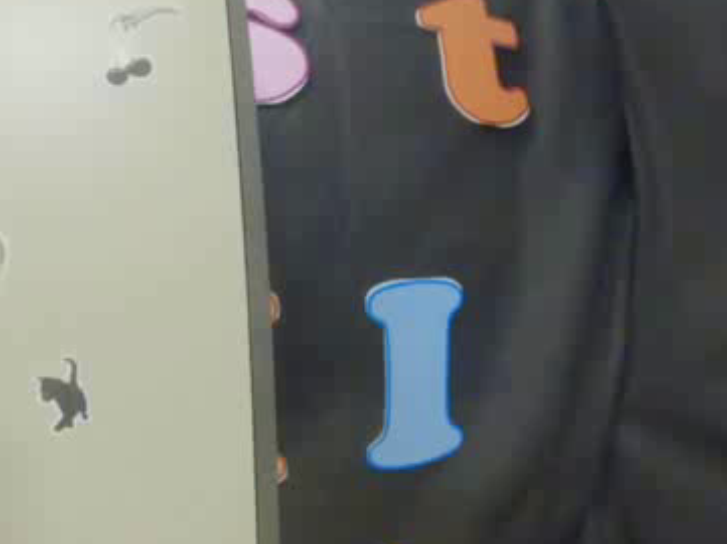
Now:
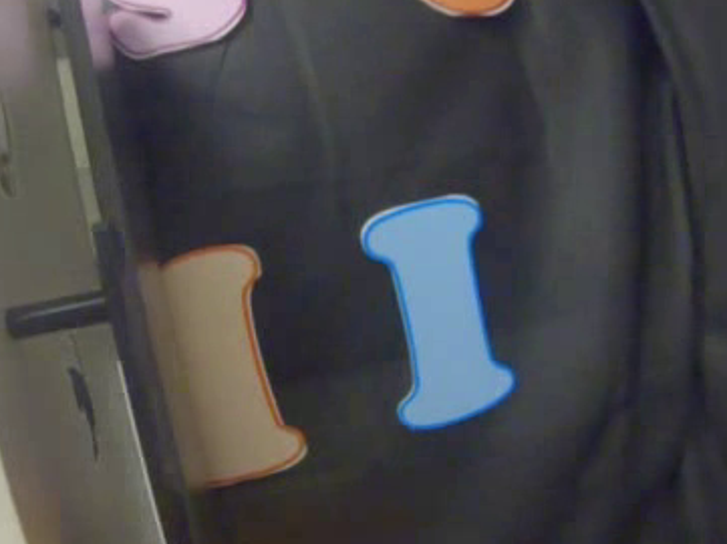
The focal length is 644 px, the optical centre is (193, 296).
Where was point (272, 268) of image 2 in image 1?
[290, 314]
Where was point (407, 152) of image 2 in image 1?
[413, 233]
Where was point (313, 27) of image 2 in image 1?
[359, 108]
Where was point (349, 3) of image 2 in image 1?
[392, 92]
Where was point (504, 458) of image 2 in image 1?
[443, 502]
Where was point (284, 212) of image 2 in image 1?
[306, 267]
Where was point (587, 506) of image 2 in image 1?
[497, 540]
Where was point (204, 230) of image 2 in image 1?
hidden
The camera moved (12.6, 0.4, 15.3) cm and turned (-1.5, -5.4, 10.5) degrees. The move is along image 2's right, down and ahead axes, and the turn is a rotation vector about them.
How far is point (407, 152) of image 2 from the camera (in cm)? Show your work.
Same point in image 1: (413, 233)
Lens distortion: too large to triangulate
Depth by eye ≈ 71.9 cm
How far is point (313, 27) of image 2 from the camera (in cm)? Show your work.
Same point in image 1: (359, 108)
Lens distortion: too large to triangulate
Depth by eye ≈ 73.2 cm
